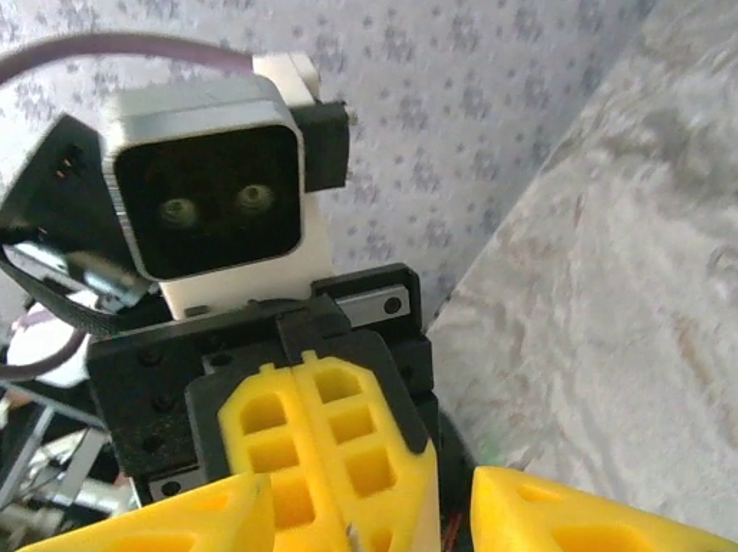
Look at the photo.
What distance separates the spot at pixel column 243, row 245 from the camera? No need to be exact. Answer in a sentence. The camera is 13 centimetres from the spot at pixel column 243, row 245.
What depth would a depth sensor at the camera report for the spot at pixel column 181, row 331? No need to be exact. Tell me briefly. 14 centimetres, roughly.
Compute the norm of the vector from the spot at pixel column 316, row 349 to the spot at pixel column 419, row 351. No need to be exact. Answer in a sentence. It's about 5 centimetres.
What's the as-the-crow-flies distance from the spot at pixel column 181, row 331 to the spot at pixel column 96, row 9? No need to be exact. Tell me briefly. approx 62 centimetres
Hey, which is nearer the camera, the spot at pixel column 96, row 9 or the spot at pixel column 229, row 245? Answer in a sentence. The spot at pixel column 229, row 245 sits closer.
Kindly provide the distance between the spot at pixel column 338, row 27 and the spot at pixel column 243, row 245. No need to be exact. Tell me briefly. Straight line: 61 centimetres.
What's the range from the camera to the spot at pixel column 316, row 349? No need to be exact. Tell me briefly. About 14 centimetres from the camera.
